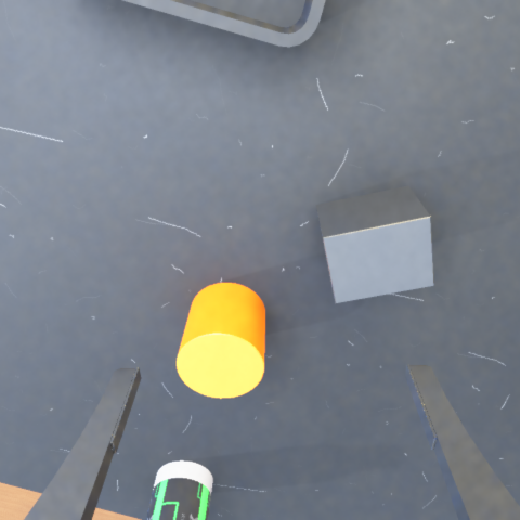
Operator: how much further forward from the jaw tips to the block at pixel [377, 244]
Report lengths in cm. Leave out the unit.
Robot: 9.0
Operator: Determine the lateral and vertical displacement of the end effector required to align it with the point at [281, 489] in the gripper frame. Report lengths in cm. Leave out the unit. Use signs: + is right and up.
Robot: (0.8, -27.8)
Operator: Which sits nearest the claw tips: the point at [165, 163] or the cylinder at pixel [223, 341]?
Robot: cylinder at pixel [223, 341]
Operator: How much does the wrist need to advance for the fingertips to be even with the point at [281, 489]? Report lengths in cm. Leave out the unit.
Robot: 13.1
